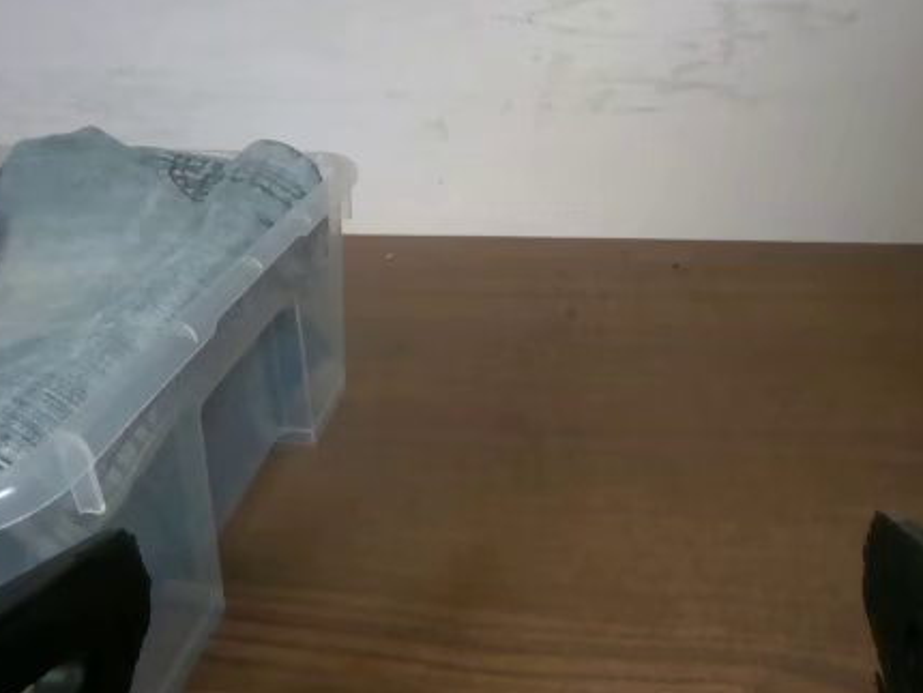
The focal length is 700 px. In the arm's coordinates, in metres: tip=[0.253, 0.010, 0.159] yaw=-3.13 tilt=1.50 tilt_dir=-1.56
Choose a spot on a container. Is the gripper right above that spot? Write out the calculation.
Container: pixel (147, 466)
Where the gripper would land: below the image
Offset right in the image ≈ -0.104 m
Offset up in the image ≈ 0.100 m
Image right, in the arm's axes = (cos(yaw), sin(yaw)) = (cos(-3.13), sin(-3.13)) = (-1.000, -0.012)
Image up, in the arm's axes = (-sin(yaw), cos(yaw)) = (0.012, -1.000)
Move = offset right × image right + offset up × image up = -0.104 × (-1.000, -0.012) + 0.100 × (0.012, -1.000) = (0.105, -0.099) m
Goal = tip + move = (0.253, 0.010) + (0.105, -0.099) = (0.358, -0.089) m
Length of the move = √(0.105² + (-0.099)²) = 0.144 m
Lined up (within 0.02 m)? 0.144 ≥ 0.02, so no
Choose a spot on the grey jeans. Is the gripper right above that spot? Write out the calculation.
Grey jeans: pixel (127, 219)
Where the gripper would land: below the image
Offset right in the image ≈ -0.171 m
Offset up in the image ≈ 0.249 m
Image right, in the arm's axes = (cos(yaw), sin(yaw)) = (cos(-3.13), sin(-3.13)) = (-1.000, -0.012)
Image up, in the arm's axes = (-sin(yaw), cos(yaw)) = (0.012, -1.000)
Move = offset right × image right + offset up × image up = -0.171 × (-1.000, -0.012) + 0.249 × (0.012, -1.000) = (0.174, -0.247) m
Goal = tip + move = (0.253, 0.010) + (0.174, -0.247) = (0.427, -0.237) m
Length of the move = √(0.174² + (-0.247)²) = 0.302 m
Lined up (within 0.02 m)? 0.302 ≥ 0.02, so no
